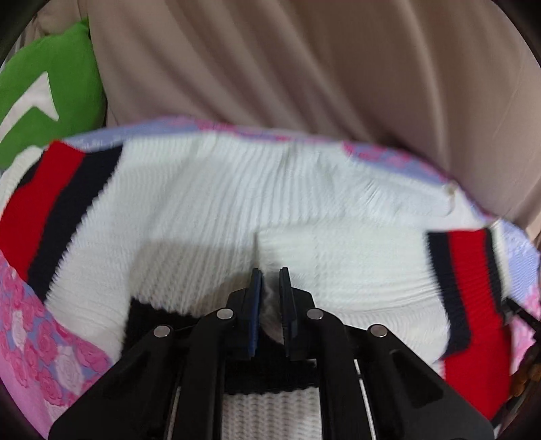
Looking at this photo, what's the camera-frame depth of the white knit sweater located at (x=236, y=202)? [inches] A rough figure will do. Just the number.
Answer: 5
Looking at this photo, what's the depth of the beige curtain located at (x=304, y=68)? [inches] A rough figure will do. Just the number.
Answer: 8
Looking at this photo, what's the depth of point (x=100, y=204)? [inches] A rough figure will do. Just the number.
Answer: 5
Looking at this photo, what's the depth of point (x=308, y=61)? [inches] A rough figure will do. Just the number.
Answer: 8
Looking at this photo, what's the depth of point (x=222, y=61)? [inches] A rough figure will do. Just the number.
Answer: 8
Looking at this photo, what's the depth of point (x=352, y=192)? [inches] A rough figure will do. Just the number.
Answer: 6
